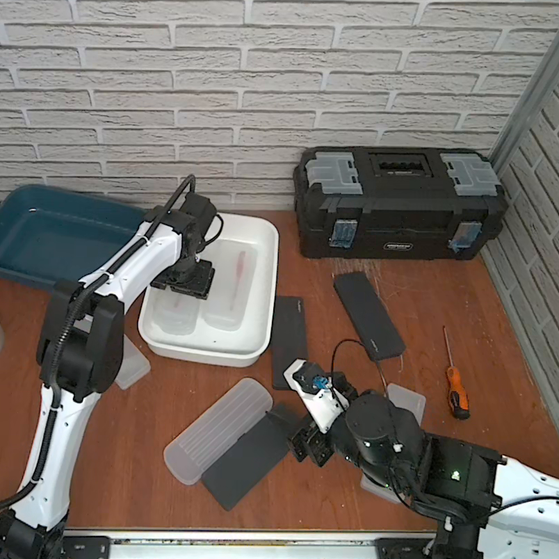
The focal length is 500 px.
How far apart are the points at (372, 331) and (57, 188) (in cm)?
79.1
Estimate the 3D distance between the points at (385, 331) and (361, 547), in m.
0.40
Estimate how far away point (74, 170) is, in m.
1.19
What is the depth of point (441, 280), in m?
1.11
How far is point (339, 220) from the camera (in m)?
1.02
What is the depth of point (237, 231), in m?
1.11
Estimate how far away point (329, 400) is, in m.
0.63
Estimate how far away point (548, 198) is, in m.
1.00
